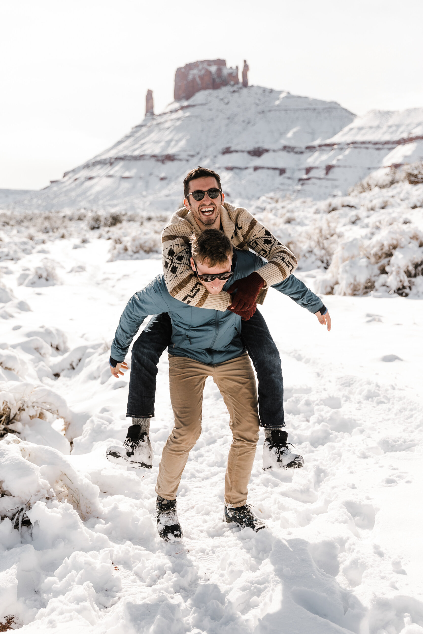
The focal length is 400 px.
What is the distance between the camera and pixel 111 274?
1002cm

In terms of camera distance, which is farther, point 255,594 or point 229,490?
point 229,490

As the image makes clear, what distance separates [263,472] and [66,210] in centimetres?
4645

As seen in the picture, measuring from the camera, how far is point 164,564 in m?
1.97

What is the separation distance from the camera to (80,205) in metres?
59.7

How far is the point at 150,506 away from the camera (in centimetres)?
243

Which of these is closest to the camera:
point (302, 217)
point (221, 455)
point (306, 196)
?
point (221, 455)

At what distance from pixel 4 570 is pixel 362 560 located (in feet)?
5.23

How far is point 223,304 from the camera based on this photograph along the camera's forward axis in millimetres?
1934

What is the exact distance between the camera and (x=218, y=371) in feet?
7.09

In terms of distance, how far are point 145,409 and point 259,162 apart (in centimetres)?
7397

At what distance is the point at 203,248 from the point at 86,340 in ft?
13.0

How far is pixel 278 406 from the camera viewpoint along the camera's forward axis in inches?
84.8

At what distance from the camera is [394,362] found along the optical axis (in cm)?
409

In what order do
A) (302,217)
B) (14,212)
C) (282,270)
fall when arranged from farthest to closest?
(14,212) > (302,217) > (282,270)

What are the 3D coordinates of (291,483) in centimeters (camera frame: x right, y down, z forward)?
(52, 109, 258)

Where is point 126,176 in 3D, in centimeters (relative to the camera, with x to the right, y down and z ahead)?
(-1612, -2667, 7519)

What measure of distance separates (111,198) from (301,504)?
233ft

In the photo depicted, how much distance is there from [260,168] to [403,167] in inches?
2203

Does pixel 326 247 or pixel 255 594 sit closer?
pixel 255 594

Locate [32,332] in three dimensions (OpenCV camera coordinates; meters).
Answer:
(-2.35, 0.21, 5.18)

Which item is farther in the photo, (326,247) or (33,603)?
(326,247)

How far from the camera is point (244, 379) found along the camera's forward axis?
215cm
